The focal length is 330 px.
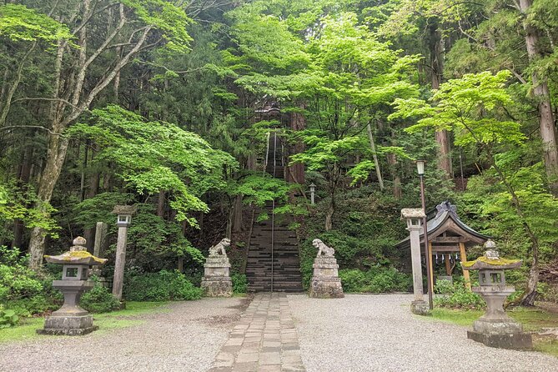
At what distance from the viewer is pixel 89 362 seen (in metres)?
3.98

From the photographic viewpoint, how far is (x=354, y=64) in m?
12.9

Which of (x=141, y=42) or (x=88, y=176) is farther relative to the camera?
(x=88, y=176)

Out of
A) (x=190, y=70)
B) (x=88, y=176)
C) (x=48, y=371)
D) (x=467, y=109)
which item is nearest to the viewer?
(x=48, y=371)

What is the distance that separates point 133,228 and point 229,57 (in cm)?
710

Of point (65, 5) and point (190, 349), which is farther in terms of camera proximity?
point (65, 5)

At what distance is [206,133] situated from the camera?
11.4 m

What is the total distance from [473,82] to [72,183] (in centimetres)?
1590

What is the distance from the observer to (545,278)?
1004cm

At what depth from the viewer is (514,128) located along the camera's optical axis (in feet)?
23.8

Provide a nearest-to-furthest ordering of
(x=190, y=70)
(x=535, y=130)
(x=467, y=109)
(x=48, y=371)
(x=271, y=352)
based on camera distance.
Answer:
(x=48, y=371)
(x=271, y=352)
(x=467, y=109)
(x=535, y=130)
(x=190, y=70)

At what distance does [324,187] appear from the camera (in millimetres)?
20062

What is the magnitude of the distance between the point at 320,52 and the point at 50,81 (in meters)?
8.94

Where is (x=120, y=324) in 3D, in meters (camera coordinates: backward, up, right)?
(-6.31, -2.62, -2.99)

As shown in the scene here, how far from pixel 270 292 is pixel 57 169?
770cm

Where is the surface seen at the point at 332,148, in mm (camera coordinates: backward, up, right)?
(-11719, 1329, 1869)

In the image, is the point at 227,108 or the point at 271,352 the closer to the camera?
the point at 271,352

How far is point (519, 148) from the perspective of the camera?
819 centimetres

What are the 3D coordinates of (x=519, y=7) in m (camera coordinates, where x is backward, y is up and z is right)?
(-8.30, 4.44, 5.96)

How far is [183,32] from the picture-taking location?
9.19m

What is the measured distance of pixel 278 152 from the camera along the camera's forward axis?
24781 millimetres

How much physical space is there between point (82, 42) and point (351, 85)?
8.69 metres

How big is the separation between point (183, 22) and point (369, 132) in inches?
359
